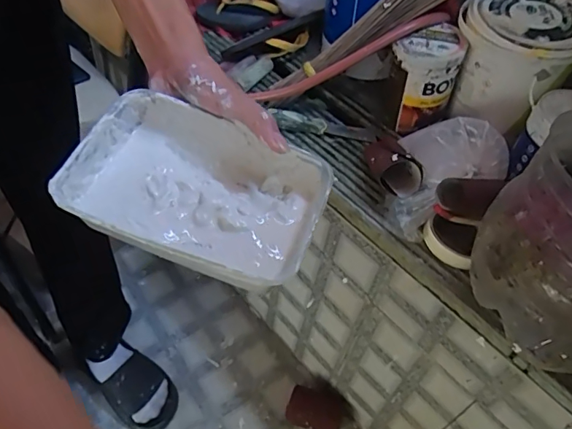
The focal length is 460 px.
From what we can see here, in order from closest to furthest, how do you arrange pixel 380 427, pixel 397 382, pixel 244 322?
1. pixel 397 382
2. pixel 380 427
3. pixel 244 322

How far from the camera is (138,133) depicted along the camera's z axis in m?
0.363

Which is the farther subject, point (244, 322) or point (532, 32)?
point (244, 322)

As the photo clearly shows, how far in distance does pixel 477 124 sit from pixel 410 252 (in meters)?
0.199

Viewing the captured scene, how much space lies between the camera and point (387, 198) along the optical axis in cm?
66.9

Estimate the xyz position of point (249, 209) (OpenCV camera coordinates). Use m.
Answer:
(-0.027, -0.004, 0.345)

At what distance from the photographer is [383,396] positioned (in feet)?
2.744

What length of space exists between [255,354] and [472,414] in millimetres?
526

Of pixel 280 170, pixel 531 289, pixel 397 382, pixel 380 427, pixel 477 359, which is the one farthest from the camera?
pixel 380 427

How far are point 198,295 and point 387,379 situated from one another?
0.526 metres

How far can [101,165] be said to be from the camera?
336mm

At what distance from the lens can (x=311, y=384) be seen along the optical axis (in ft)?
3.337

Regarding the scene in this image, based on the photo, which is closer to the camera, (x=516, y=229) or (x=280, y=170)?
(x=280, y=170)

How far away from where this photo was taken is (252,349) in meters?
1.072

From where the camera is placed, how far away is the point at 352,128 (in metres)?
0.778

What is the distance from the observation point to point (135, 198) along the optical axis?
12.97 inches

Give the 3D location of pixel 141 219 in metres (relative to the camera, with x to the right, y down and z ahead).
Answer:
(-0.100, 0.004, 0.321)

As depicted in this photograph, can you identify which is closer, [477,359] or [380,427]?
[477,359]

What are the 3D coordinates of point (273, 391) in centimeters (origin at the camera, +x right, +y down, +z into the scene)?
(-2.8, 38.9, 102.0)

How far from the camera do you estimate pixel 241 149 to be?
356mm

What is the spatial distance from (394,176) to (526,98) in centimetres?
20.5

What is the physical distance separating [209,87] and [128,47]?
556 mm

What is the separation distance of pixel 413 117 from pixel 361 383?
498 mm
